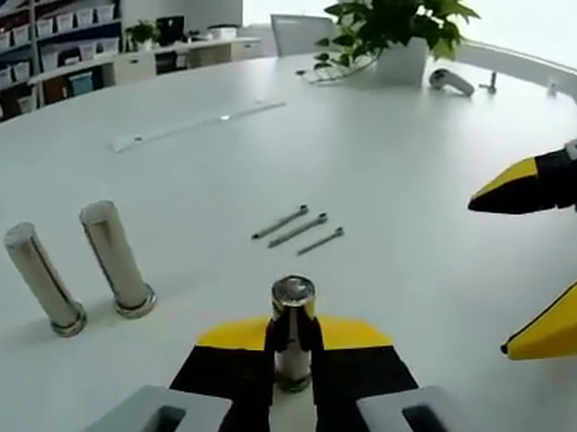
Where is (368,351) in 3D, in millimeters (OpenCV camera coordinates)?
(23, 40, 82)

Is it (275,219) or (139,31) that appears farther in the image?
(139,31)

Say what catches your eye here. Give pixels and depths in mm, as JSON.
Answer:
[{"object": "potted plant", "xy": [402, 10], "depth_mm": 593}, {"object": "white power strip", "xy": [183, 127], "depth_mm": 410}]

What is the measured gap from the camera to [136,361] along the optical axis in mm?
130

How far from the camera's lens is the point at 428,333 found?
0.145 m

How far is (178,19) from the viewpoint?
290.3 cm

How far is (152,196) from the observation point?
0.260 metres

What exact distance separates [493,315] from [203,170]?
279 millimetres

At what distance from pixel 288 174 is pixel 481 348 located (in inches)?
8.73

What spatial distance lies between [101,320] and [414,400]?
16.3cm

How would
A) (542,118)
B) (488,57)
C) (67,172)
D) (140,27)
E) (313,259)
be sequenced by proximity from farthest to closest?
(140,27) > (488,57) > (542,118) > (67,172) > (313,259)

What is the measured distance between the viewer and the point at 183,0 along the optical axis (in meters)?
4.206

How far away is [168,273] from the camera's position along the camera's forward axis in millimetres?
184

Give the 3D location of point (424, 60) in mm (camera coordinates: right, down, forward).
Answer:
(361, -399, 683)

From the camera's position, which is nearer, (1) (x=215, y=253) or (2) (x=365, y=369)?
(2) (x=365, y=369)

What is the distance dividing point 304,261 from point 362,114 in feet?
1.128

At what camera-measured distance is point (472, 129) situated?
43.0cm

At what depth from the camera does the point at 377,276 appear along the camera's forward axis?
0.183m
